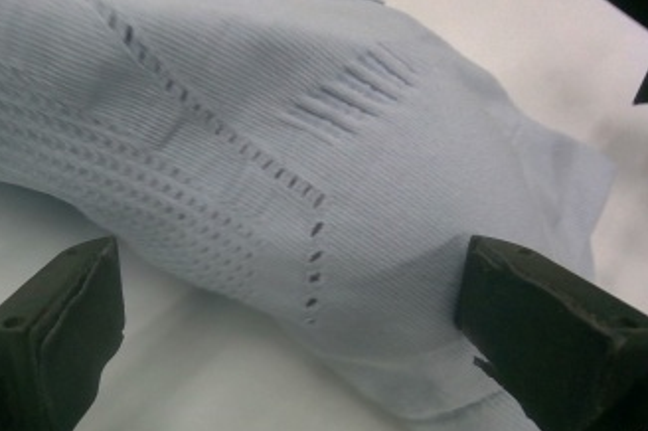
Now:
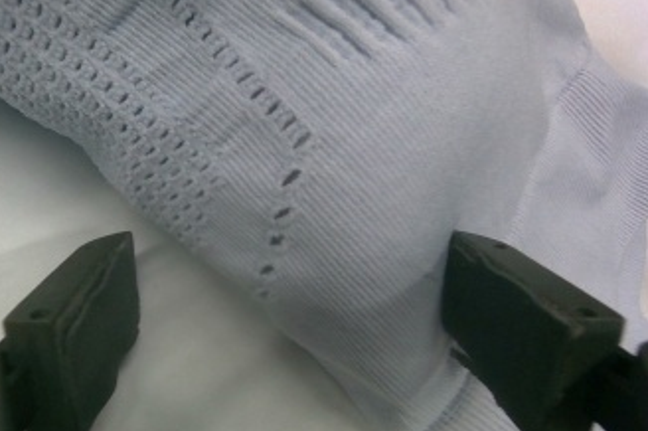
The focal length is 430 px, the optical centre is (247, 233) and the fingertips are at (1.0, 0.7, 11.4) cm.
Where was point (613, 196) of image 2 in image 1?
[566, 221]
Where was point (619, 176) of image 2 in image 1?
[565, 205]
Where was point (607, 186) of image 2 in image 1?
[560, 213]
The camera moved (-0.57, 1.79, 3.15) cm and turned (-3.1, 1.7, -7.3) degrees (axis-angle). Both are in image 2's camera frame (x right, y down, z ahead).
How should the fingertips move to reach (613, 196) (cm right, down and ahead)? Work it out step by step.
In image 1: (566, 221)
Lens distortion: small
Corrected for the turn = (566, 221) rotated by (3.1, -1.7, 7.3) degrees = (547, 237)
Shift in x = 547 - 613 = -66 px
Pixels from centre = 547 - 247 = 300 px
Depth = (focal length * move right - pixels from centre * move ahead) / shift = (430 * (-0.57) - 300 * 3.15) / (-66) = (-245.1 - 945) / (-66) = -1190.1 / (-66) = 18.0 cm
Right of the camera: about 15.5 cm
Down from the camera: about -1.6 cm
From the fingertips = (right, down, depth) - fingertips = (15.5, -1.6, 18.0) - (1.0, 0.7, 11.4) = (14.5, -2.3, 6.6) cm
Is that point where the fingertips would close? no
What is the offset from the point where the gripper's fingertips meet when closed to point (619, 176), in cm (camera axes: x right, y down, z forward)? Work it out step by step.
In image 1: (565, 205)
Lens distortion: small
Corrected for the turn = (565, 205) rotated by (3.1, -1.7, 7.3) degrees = (549, 222)
Shift in x = 549 - 619 = -70 px
Pixels from centre = 549 - 247 = 302 px
Depth = (focal length * move right - pixels from centre * move ahead) / shift = (430 * (-0.57) - 302 * 3.15) / (-70) = (-245.1 - 951.3) / (-70) = -1196.4 / (-70) = 17.1 cm
Right of the camera: about 15.0 cm
Down from the camera: about -2.3 cm
From the fingertips = (right, down, depth) - fingertips = (15.0, -2.3, 17.1) - (1.0, 0.7, 11.4) = (14.0, -3.0, 5.7) cm
Is that point where the fingertips would close? no
